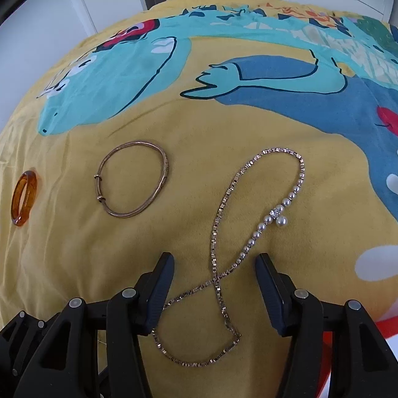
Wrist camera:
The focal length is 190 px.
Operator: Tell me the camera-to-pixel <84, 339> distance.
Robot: 0.047 metres
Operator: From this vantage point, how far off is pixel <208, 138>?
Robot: 0.142 metres
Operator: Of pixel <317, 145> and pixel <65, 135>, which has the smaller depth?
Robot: Pixel <317, 145>
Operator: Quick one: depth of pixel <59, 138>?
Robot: 0.187 metres
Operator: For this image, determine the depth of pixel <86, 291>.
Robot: 0.119 metres
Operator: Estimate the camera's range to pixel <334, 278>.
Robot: 0.088 metres
